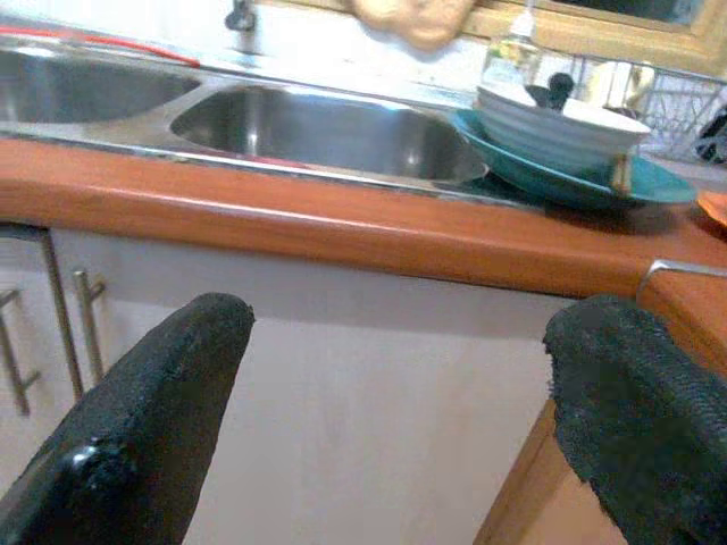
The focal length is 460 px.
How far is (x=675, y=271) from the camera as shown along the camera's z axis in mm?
332

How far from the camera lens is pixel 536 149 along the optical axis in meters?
0.398

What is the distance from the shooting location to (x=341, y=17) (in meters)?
0.752

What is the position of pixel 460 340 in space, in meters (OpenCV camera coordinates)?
(0.088, 0.063, 0.394)

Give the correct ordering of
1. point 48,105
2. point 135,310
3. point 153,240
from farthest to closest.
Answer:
point 48,105, point 135,310, point 153,240

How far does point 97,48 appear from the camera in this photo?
71.5 cm

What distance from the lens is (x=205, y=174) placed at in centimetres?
34.3

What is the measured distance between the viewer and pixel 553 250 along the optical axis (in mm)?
333

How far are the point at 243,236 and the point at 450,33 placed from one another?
0.611 m

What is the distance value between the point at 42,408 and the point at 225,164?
295 millimetres

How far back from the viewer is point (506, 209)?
38.2 centimetres

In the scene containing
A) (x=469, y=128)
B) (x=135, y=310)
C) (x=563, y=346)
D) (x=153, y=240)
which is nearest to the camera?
(x=563, y=346)

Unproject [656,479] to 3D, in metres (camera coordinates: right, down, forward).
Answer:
(0.044, 0.031, 0.067)

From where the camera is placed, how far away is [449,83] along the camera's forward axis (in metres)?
0.798

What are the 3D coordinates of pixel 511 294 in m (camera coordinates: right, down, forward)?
(0.123, 0.022, 0.368)

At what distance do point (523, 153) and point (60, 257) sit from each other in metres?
0.390

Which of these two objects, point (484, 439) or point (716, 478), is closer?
point (716, 478)

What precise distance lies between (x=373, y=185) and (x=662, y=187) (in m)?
0.278

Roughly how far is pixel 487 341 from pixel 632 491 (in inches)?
13.08

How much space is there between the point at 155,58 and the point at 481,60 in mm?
542

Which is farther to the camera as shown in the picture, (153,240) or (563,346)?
(153,240)

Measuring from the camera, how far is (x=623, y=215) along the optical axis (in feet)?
1.368

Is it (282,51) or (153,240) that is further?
(282,51)
